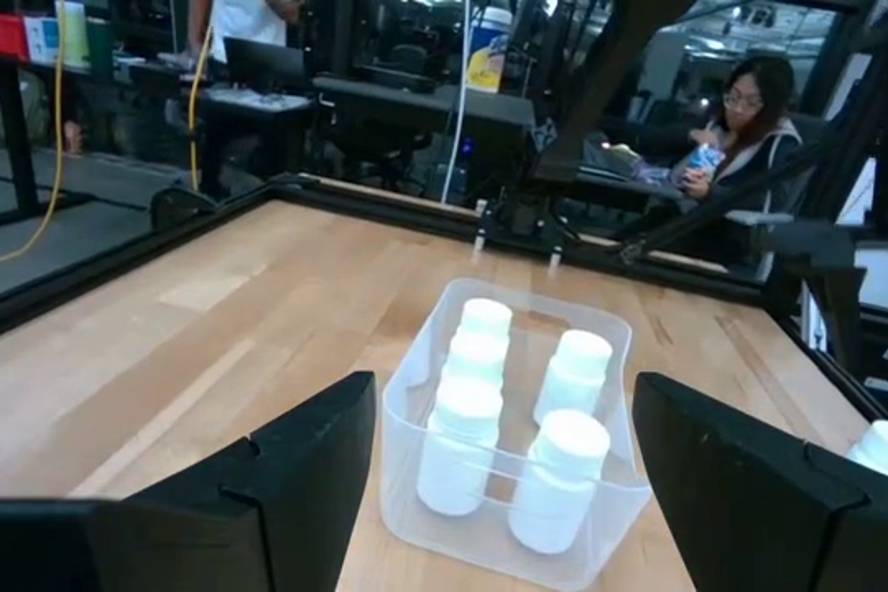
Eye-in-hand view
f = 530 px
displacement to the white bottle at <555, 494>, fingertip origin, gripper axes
Right 4.1 centimetres, down 11.2 centimetres and forward 10.4 centimetres
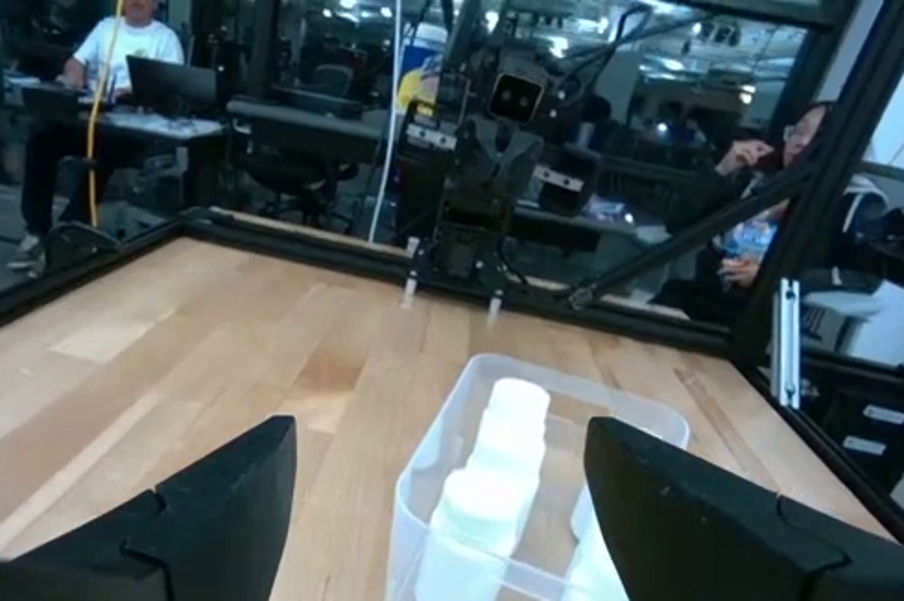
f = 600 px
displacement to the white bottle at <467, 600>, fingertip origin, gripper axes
Right 3.0 centimetres, down 13.7 centimetres and forward 10.4 centimetres
